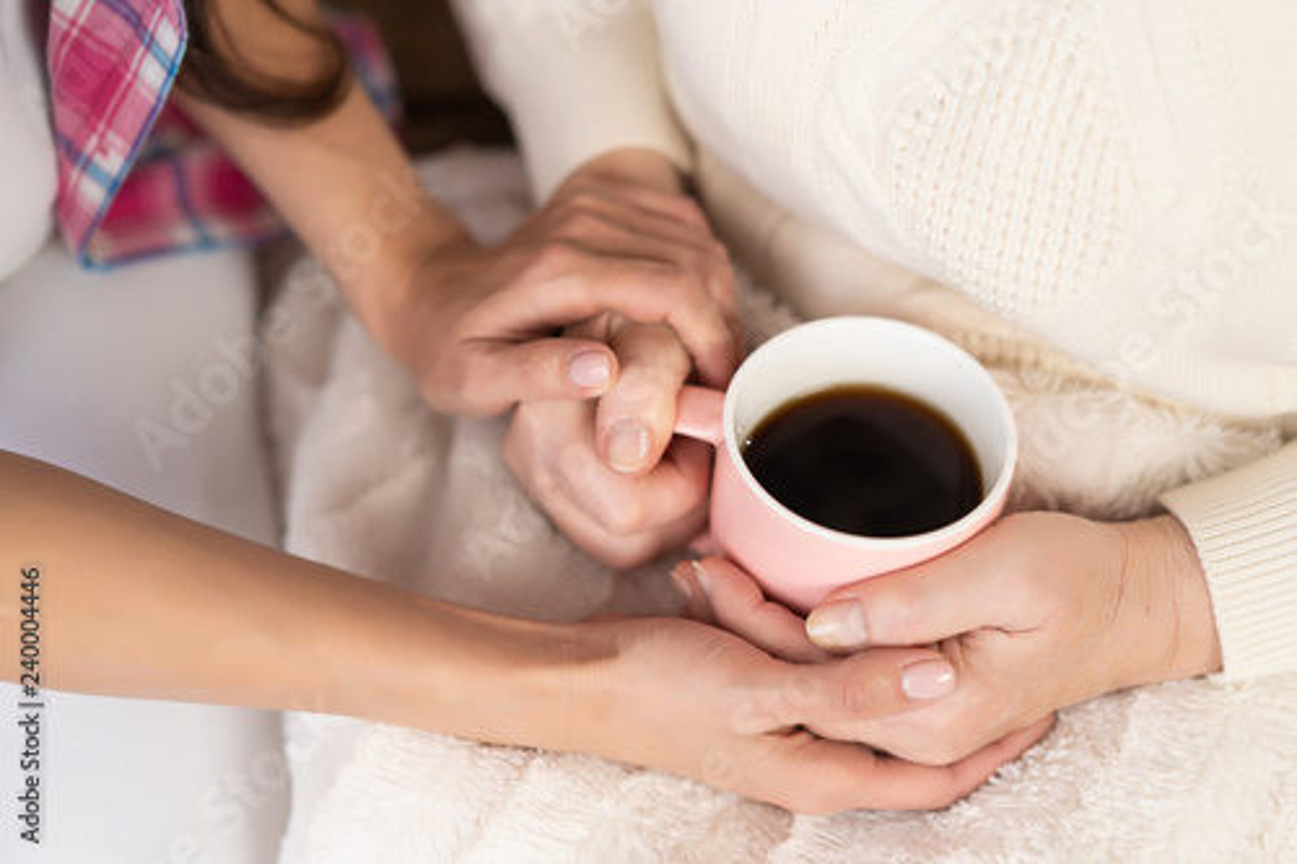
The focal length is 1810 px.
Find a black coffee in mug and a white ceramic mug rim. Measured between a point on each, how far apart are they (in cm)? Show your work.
Black coffee in mug: at (865, 463), depth: about 53.9 cm
White ceramic mug rim: at (865, 540), depth: about 49.1 cm
Offset in the image plane: about 2.1 cm
Depth offset = 53.9 - 49.1 = 4.8 cm
Distance = sqrt(offset in the image plane^2 + depth offset^2) = sqrt(2.1^2 + 4.8^2) = 5.2 cm
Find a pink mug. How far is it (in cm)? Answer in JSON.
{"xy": [823, 367], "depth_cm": 54.3}
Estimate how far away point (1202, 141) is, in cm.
50.0
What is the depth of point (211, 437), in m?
0.630
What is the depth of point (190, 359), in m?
0.638
